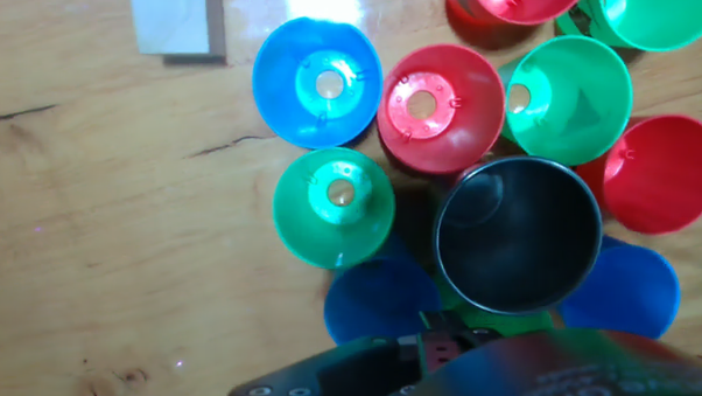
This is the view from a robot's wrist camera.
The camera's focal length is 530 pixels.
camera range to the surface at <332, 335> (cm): 33.6
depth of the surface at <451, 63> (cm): 35.0
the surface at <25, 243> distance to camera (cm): 42.4
